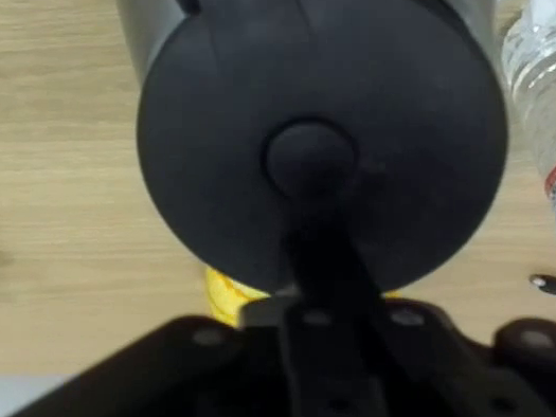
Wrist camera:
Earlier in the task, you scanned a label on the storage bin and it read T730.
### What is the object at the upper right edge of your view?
It looks like a clear plastic bottle, only partly in view.

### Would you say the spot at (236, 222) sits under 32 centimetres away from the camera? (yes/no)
Yes

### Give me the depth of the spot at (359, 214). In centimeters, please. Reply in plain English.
16.4 centimetres from the camera.

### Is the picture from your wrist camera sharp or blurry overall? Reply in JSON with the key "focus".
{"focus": "blurry"}

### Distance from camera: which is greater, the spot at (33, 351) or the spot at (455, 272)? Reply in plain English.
The spot at (33, 351), I'd say.

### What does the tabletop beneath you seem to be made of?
It seems to be made of light-coloured wood or a wood-effect laminate.

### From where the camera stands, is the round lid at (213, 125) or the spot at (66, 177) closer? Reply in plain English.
The round lid at (213, 125), I think.

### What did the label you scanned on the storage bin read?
The label on the storage bin read T730.

